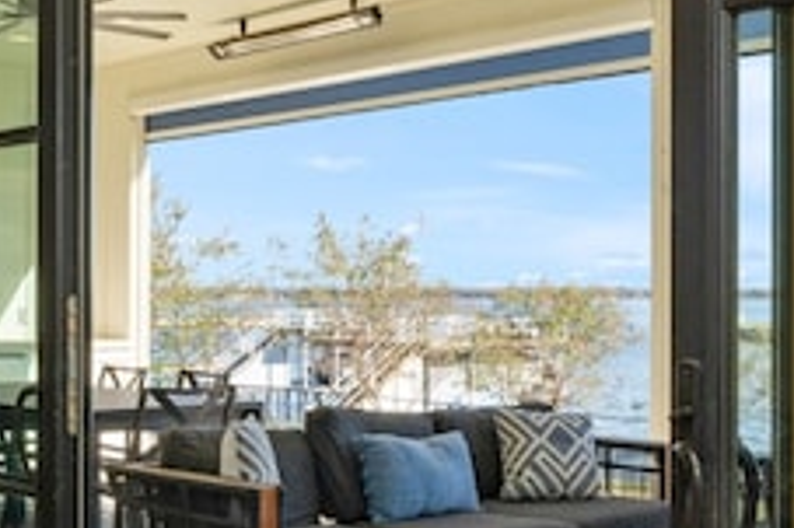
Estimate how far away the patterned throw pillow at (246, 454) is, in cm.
489.1
